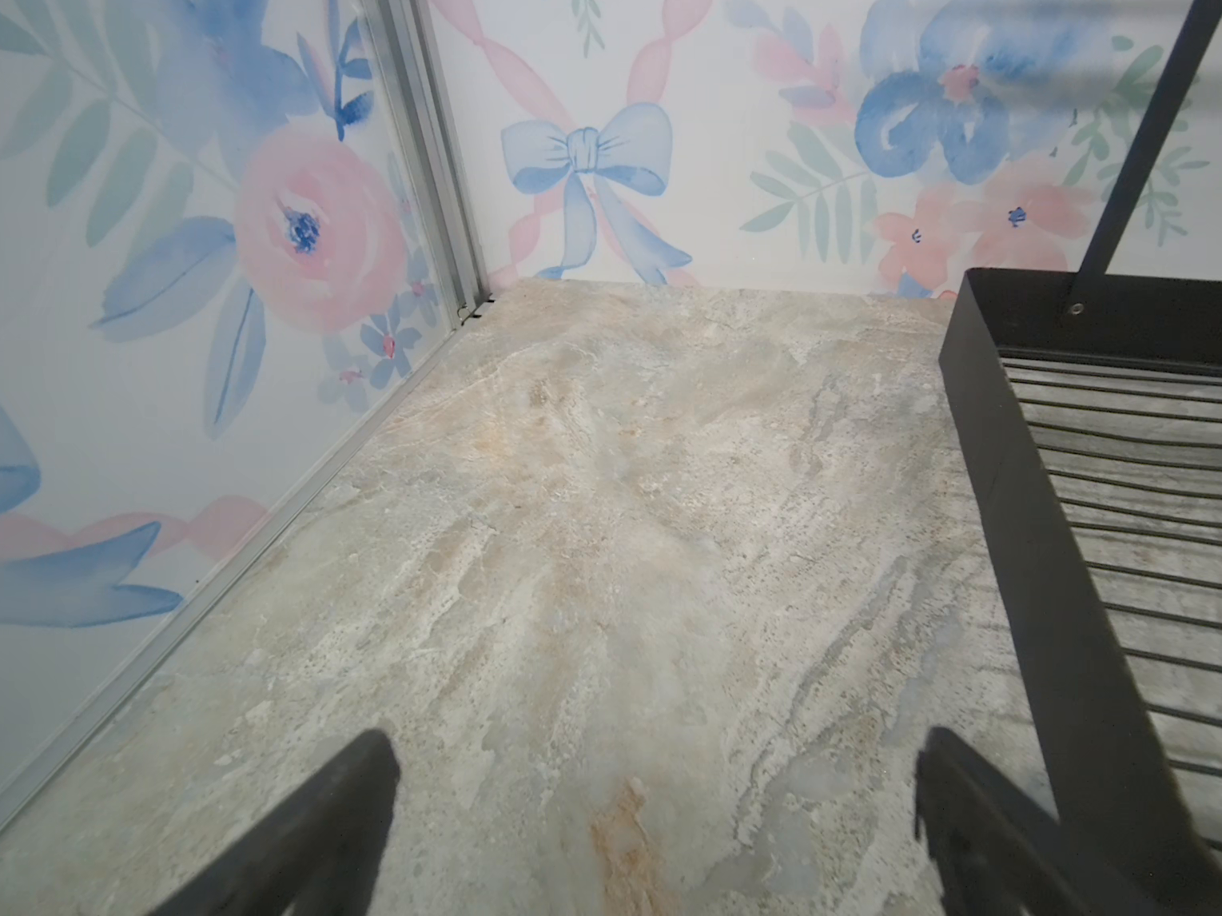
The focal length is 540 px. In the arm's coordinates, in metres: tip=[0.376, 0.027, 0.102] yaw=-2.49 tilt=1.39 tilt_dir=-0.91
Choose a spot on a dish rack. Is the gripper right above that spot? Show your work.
Dish rack: pixel (1199, 428)
Going straight down, the gripper lands: below the picture
Gap right in the picture ≈ 0.296 m
Gap up in the picture ≈ 0.194 m
Picture right, in the arm's axes = (cos(yaw), sin(yaw)) = (cos(-2.49), sin(-2.49)) = (-0.795, -0.606)
Picture up, in the arm's axes = (-sin(yaw), cos(yaw)) = (0.606, -0.795)
Move = gap right × picture right + gap up × picture up = 0.296 × (-0.795, -0.606) + 0.194 × (0.606, -0.795) = (-0.118, -0.334) m
New position = tip + move = (0.376, 0.027) + (-0.118, -0.334) = (0.258, -0.307) m
Length of the move = √((-0.118)² + (-0.334)²) = 0.354 m
Lined up (within 0.02 m)? 0.354 ≥ 0.02, so no
